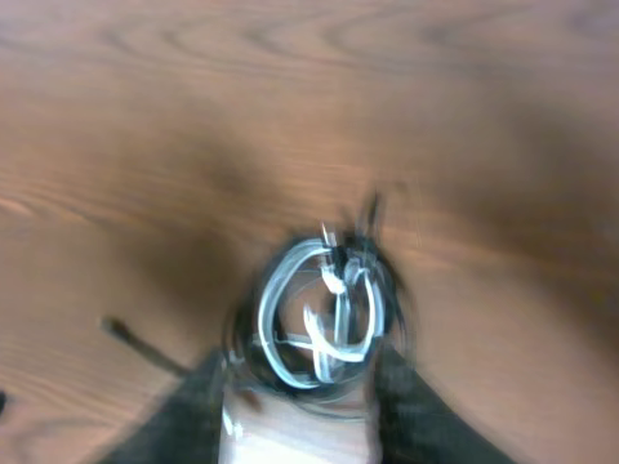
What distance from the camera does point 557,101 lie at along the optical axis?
397mm

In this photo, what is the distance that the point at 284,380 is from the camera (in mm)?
355

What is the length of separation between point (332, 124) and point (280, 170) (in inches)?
2.81

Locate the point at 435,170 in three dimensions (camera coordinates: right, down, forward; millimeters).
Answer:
(116, -57, 394)

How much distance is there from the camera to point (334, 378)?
1.147 feet

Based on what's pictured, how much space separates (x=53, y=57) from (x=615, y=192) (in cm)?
64.7

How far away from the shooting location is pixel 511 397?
0.33 metres

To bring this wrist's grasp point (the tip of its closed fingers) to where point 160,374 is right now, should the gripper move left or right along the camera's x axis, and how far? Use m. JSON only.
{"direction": "left", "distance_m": 0.131}

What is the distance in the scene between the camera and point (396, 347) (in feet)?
1.15

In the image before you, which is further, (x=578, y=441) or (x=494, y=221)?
(x=494, y=221)

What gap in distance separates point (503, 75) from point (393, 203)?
17.0 cm

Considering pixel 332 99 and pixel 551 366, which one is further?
pixel 332 99

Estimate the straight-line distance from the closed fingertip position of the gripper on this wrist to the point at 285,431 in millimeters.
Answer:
280

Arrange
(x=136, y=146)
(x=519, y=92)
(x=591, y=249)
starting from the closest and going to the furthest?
(x=591, y=249), (x=519, y=92), (x=136, y=146)

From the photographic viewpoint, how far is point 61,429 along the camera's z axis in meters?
0.37

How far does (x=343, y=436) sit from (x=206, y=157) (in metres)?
0.30

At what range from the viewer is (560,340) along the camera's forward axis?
0.33 m

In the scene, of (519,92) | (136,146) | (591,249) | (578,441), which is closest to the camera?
(578,441)

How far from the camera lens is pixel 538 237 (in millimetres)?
361

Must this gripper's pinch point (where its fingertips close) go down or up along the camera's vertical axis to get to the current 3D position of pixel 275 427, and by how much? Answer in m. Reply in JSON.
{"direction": "down", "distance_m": 0.127}

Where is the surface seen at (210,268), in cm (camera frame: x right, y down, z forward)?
(-9.5, 3.5, 39.9)

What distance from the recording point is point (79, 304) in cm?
40.8

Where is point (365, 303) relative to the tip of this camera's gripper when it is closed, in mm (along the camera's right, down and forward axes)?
(53, 27, 271)

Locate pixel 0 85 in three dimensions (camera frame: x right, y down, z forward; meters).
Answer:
(-0.409, -0.194, 0.528)

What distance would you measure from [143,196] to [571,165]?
411mm

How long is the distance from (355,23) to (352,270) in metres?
0.28
